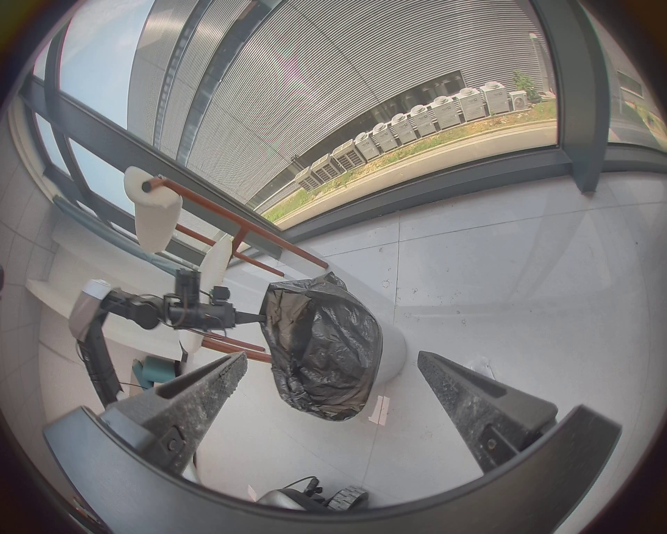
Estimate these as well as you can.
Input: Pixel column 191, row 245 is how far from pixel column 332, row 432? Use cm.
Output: 224.2 cm
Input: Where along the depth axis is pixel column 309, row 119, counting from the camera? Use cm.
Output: 47.5 cm
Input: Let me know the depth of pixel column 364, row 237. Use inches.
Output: 28.7 in
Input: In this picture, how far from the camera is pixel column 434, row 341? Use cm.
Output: 41.0 cm
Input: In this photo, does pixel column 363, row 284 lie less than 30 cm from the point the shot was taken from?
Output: no
